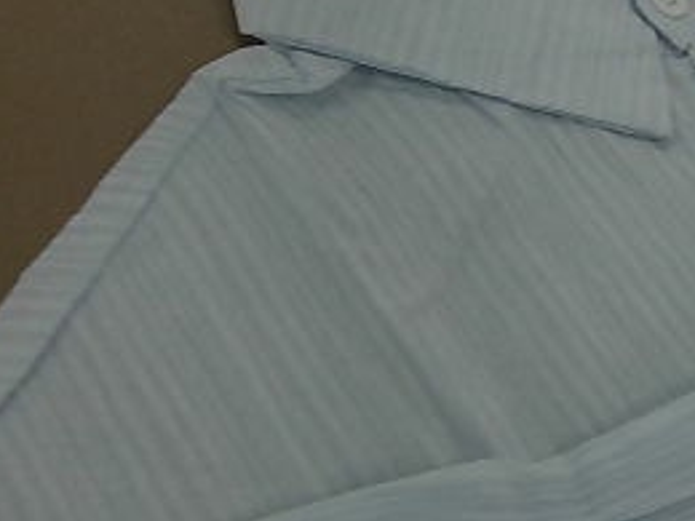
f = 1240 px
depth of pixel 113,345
About 30.7cm
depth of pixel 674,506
About 29.7cm
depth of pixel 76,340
About 30.7cm
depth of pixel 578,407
About 30.7cm
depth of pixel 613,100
About 34.2cm
